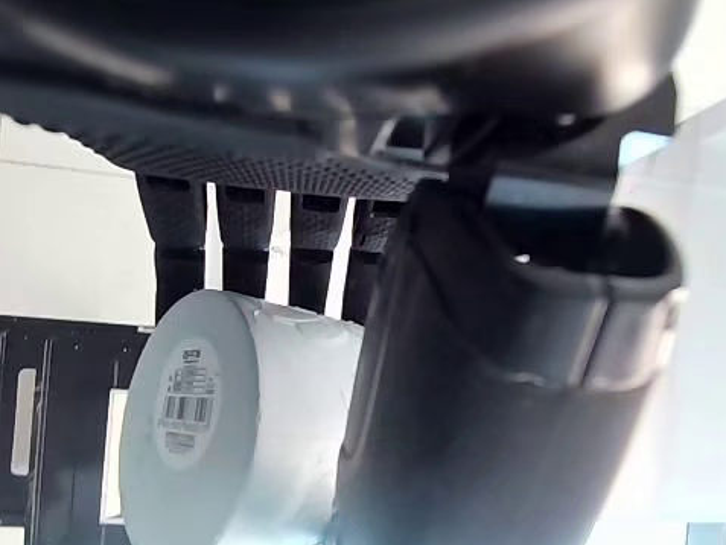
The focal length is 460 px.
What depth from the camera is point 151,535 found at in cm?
9.4

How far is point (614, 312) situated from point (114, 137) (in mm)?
67

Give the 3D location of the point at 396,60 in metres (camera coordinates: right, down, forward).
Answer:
(0.003, -0.021, 0.048)

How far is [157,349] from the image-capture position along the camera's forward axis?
4.58 inches

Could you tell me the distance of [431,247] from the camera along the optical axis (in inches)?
2.20

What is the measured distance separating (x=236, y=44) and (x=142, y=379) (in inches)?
3.81

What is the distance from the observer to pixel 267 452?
82 mm

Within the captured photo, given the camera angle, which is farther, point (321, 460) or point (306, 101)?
point (321, 460)

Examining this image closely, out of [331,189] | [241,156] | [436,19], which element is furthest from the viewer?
[331,189]

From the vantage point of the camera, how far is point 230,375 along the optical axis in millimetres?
94

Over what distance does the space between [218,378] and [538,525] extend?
0.067 m

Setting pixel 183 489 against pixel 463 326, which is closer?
pixel 463 326

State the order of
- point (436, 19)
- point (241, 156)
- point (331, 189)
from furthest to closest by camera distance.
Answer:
point (331, 189) → point (241, 156) → point (436, 19)

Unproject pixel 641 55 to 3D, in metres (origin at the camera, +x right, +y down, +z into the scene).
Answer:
(0.029, -0.023, 0.053)

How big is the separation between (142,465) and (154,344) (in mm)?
30

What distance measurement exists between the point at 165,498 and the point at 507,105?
3.89 inches

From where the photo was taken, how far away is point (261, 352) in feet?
0.299

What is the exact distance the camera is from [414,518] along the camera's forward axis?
0.059 metres

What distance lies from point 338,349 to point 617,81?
7.0 centimetres

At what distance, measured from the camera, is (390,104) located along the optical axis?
0.174 ft

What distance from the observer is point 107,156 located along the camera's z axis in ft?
0.263

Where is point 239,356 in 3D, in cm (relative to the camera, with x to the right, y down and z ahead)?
(-2.6, 1.8, 9.4)
